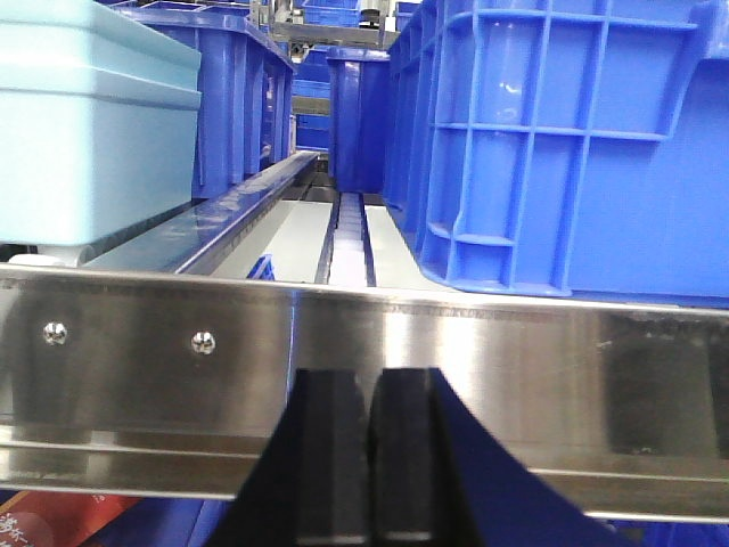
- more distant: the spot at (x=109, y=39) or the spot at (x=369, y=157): the spot at (x=369, y=157)
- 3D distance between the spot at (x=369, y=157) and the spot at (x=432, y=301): 0.519 m
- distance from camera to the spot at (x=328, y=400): 0.097 m
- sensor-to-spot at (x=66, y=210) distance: 0.309 m
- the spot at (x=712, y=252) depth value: 0.298 m
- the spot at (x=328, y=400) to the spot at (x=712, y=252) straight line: 0.276 m
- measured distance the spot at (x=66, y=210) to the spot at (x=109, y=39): 0.098 m
